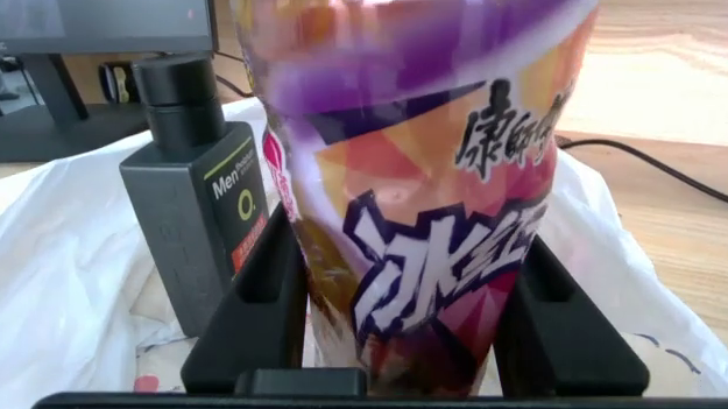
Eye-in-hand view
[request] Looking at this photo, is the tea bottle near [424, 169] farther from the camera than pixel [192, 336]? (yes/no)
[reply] no
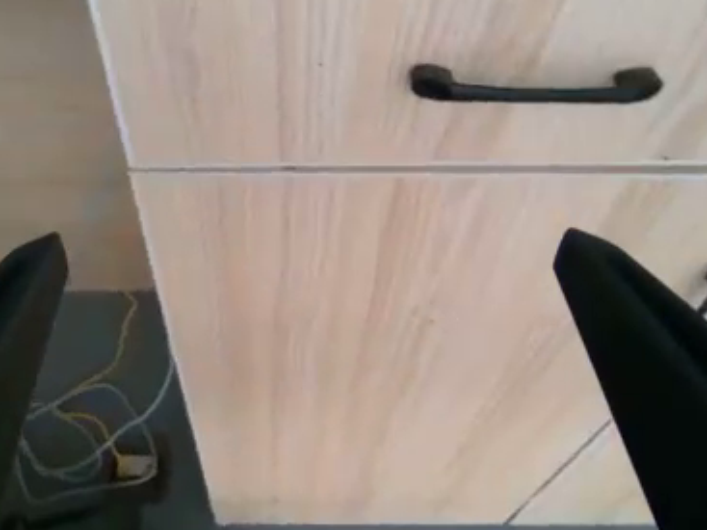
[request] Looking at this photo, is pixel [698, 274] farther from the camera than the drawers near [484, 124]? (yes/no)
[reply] yes
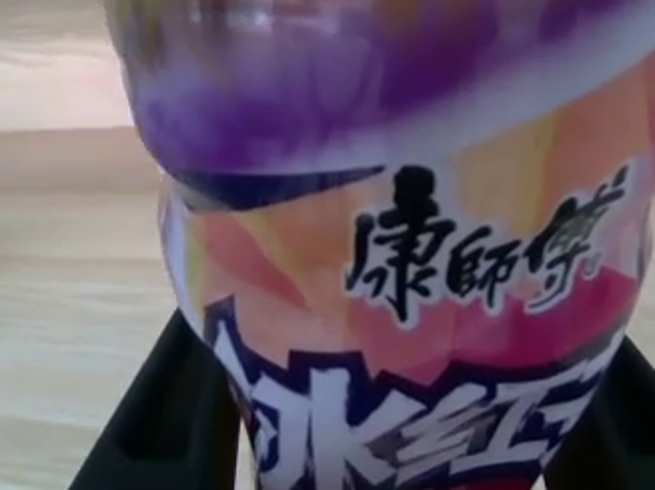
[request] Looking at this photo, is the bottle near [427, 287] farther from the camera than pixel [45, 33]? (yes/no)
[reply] no
